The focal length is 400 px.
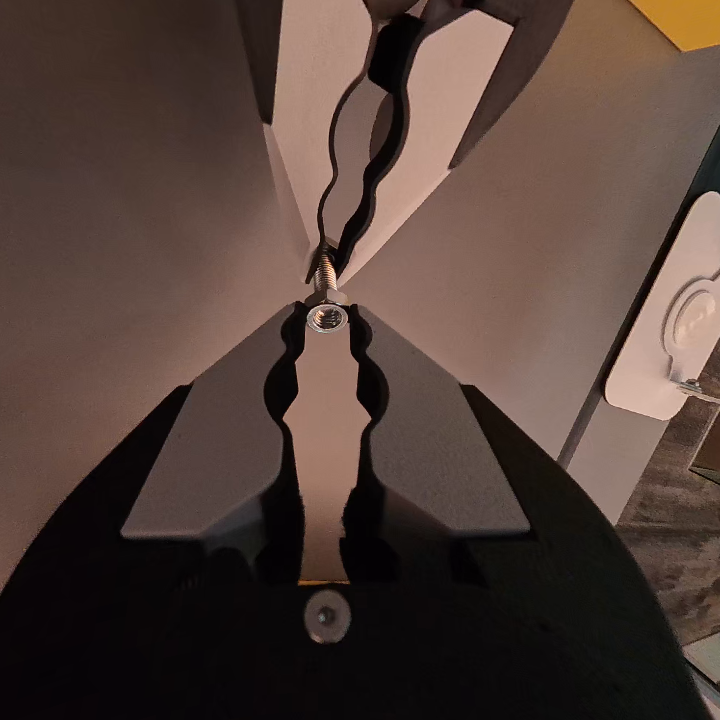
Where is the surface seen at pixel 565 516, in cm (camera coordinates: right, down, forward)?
(3.3, 2.5, 7.0)

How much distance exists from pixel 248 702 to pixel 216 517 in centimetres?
2.7

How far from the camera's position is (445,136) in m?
0.126

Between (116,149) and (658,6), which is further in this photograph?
(658,6)

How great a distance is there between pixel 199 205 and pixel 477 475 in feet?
0.651

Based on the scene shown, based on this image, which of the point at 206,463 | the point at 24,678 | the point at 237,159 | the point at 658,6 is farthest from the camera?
the point at 658,6

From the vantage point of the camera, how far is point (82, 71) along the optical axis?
163mm

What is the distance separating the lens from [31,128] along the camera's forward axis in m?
0.162

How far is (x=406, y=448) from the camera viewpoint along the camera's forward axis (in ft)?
0.261

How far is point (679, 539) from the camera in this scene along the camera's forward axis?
2644mm

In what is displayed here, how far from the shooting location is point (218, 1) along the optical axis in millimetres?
177

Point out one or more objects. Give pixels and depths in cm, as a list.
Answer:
- bolt [323, 273]: 15.7 cm
- steel hex nut [325, 320]: 15.3 cm

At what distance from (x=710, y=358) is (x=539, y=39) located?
259.0 cm

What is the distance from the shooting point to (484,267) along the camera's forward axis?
306mm

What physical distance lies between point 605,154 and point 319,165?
30.5 cm

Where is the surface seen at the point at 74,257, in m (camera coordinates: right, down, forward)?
(-0.144, -0.052, 0.185)

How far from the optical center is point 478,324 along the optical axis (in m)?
0.324

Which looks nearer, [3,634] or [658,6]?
[3,634]
